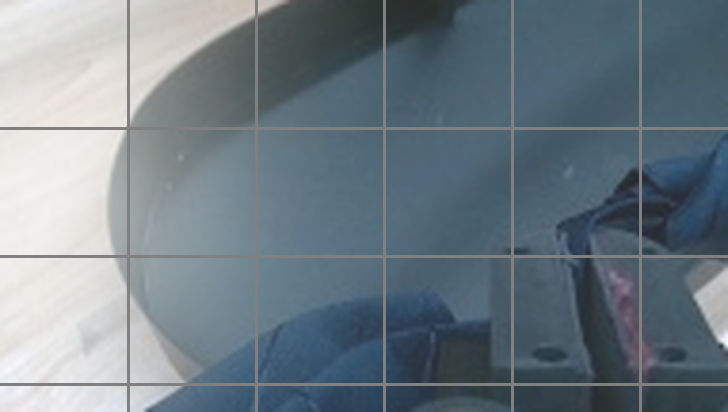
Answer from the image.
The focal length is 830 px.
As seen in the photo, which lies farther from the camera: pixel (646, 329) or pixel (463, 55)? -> pixel (463, 55)
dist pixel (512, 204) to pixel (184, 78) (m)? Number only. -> 0.107
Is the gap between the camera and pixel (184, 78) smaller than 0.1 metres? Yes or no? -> no
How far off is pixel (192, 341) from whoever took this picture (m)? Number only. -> 0.236
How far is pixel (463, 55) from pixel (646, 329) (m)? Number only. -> 0.232
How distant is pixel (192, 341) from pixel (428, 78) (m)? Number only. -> 0.124
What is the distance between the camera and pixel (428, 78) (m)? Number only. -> 0.296
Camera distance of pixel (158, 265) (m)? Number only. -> 0.252
